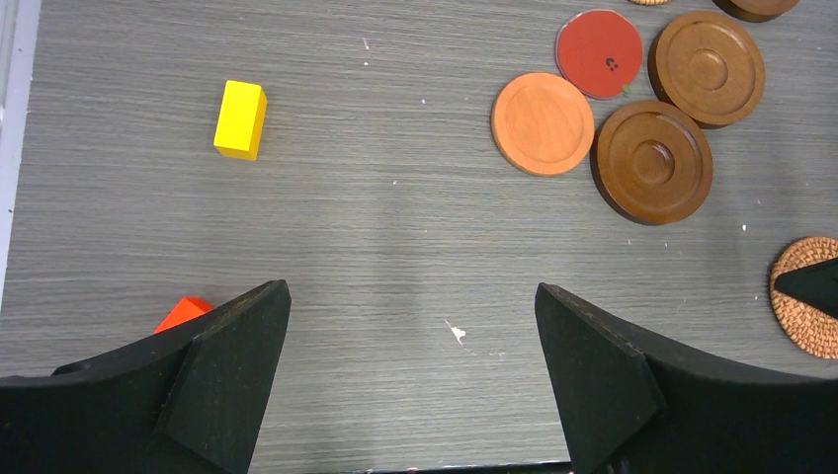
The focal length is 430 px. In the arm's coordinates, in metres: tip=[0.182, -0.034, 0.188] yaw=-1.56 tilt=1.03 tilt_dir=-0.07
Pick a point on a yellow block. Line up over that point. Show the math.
Yellow block: at (236, 132)
Going straight down, the gripper lands at: (381, 297)
Error right in the image: about -0.106 m
Error up in the image: about 0.115 m
Image right, in the arm's axes = (cos(yaw), sin(yaw)) = (cos(-1.56), sin(-1.56)) = (0.011, -1.000)
Image up, in the arm's axes = (-sin(yaw), cos(yaw)) = (1.000, 0.011)
Move = error right * image right + error up * image up = -0.106 * (0.011, -1.000) + 0.115 * (1.000, 0.011) = (0.114, 0.107) m
New position = tip + move = (0.182, -0.034) + (0.114, 0.107) = (0.296, 0.073) m
Length of the move = sqrt(0.114^2 + 0.107^2) = 0.156 m
Lined up before moving (within 0.02 m)? 0.156 >= 0.02, so no
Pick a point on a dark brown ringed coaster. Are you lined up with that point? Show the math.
Dark brown ringed coaster: at (653, 158)
Going straight down, the gripper lands at: (381, 297)
Error right in the image: about 0.233 m
Error up in the image: about 0.118 m
Image right, in the arm's axes = (cos(yaw), sin(yaw)) = (cos(-1.56), sin(-1.56)) = (0.011, -1.000)
Image up, in the arm's axes = (-sin(yaw), cos(yaw)) = (1.000, 0.011)
Move = error right * image right + error up * image up = 0.233 * (0.011, -1.000) + 0.118 * (1.000, 0.011) = (0.121, -0.232) m
New position = tip + move = (0.182, -0.034) + (0.121, -0.232) = (0.303, -0.266) m
Length of the move = sqrt(0.121^2 + (-0.232)^2) = 0.262 m
Lined up (within 0.02 m)? 0.262 >= 0.02, so no
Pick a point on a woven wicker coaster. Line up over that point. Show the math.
Woven wicker coaster: at (810, 326)
Going straight down, the gripper lands at: (381, 297)
Error right in the image: about 0.374 m
Error up in the image: about -0.027 m
Image right, in the arm's axes = (cos(yaw), sin(yaw)) = (cos(-1.56), sin(-1.56)) = (0.011, -1.000)
Image up, in the arm's axes = (-sin(yaw), cos(yaw)) = (1.000, 0.011)
Move = error right * image right + error up * image up = 0.374 * (0.011, -1.000) + (-0.027) * (1.000, 0.011) = (-0.023, -0.374) m
New position = tip + move = (0.182, -0.034) + (-0.023, -0.374) = (0.159, -0.408) m
Length of the move = sqrt((-0.023)^2 + (-0.374)^2) = 0.375 m
Lined up before moving (within 0.02 m)? 0.375 >= 0.02, so no
